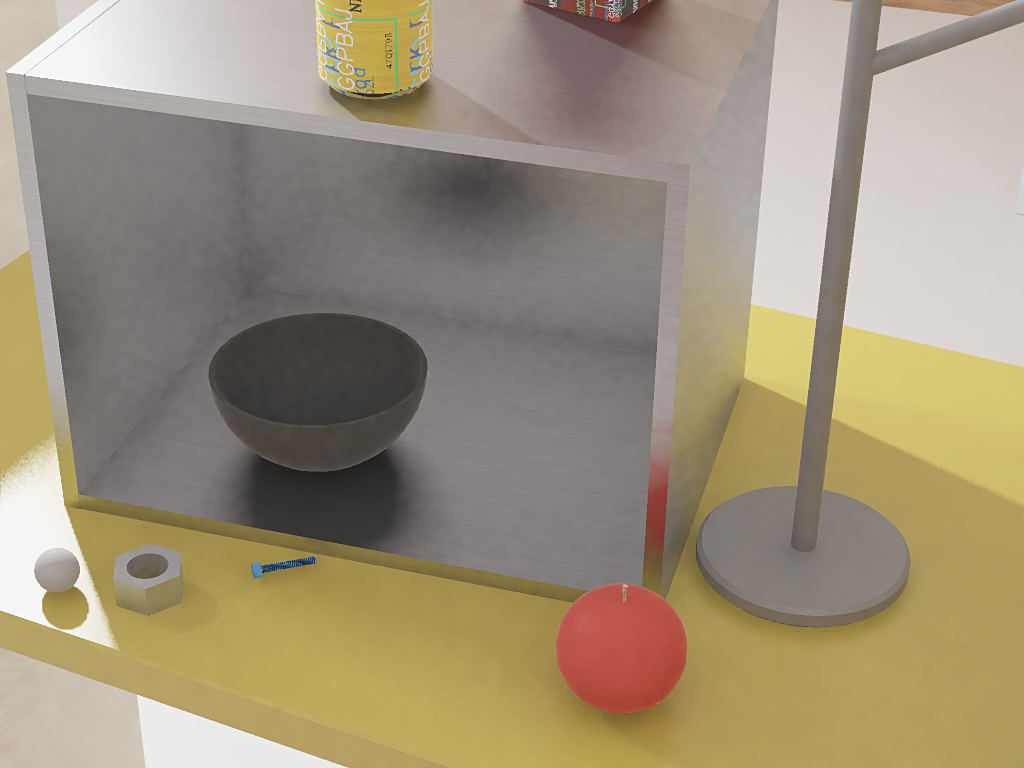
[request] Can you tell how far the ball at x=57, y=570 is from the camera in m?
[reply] Around 1.1 meters.
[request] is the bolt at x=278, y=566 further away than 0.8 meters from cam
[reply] Yes.
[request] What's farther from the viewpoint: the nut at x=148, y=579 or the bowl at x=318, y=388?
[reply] I'd go with the bowl.
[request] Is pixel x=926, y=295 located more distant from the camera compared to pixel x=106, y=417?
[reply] Yes.
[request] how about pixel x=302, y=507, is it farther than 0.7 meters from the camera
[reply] Yes.
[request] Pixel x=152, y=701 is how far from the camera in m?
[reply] Roughly 2.3 meters from the viewpoint.
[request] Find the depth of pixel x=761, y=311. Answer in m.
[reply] Somewhere near 1.5 meters.
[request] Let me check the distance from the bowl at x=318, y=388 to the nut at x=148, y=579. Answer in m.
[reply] It's about 0.2 meters.
